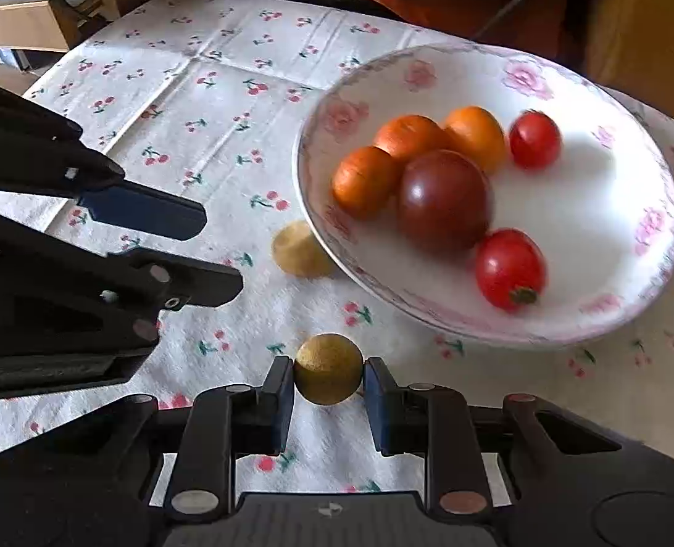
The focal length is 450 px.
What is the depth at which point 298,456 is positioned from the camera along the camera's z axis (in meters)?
0.161

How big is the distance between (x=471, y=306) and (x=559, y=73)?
0.153 m

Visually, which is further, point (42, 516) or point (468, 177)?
point (468, 177)

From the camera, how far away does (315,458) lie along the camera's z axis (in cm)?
16.1

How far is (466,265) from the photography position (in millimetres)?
182

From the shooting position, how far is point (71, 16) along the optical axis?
29.9 centimetres

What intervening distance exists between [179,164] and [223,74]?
81 mm

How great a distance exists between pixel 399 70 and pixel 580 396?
187 millimetres

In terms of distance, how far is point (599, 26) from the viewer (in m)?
0.269

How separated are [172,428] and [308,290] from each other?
116 mm

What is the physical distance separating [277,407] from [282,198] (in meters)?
0.140

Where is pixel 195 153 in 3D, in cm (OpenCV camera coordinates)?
(-7.9, -6.6, 24.1)

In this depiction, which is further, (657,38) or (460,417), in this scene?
(657,38)

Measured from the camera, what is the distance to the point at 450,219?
16.7 centimetres

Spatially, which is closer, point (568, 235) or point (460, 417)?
point (460, 417)

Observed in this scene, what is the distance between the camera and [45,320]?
90 mm

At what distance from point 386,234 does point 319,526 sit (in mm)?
150

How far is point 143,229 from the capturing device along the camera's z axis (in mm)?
172

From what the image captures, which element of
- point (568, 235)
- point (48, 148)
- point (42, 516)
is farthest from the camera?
point (568, 235)

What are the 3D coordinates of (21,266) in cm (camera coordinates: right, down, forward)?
(-7.8, -0.1, 9.4)

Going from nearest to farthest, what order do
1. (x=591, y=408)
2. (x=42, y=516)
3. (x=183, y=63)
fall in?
(x=42, y=516) → (x=591, y=408) → (x=183, y=63)

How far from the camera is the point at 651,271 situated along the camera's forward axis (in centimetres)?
15.7

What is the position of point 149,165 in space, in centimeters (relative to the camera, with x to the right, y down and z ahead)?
(-10.6, -6.0, 23.8)
